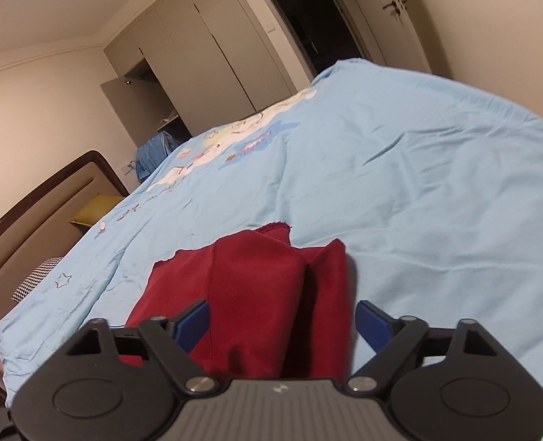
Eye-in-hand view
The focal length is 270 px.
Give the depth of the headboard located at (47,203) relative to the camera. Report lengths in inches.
It's 61.2 inches away.
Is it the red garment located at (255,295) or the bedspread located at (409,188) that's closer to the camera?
The closer one is the red garment.
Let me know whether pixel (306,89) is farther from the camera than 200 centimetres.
no
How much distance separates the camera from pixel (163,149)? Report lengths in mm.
Somewhere near 2653 millimetres.
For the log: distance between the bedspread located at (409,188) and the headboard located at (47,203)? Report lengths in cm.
Around 223.2 centimetres.
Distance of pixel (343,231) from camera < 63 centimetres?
yes
